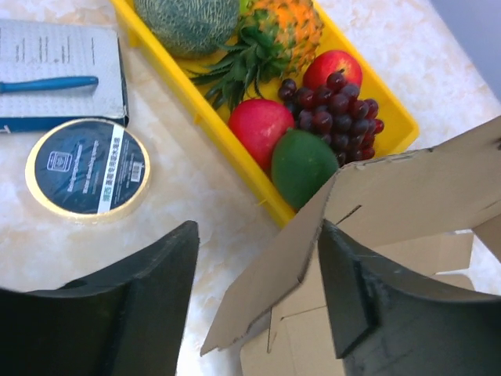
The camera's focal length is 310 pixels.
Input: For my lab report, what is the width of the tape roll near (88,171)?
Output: 10.7cm
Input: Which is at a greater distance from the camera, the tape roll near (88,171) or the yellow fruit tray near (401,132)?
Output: the yellow fruit tray
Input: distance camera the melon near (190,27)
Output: 32.0cm
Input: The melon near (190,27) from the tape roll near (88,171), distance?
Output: 18.1cm
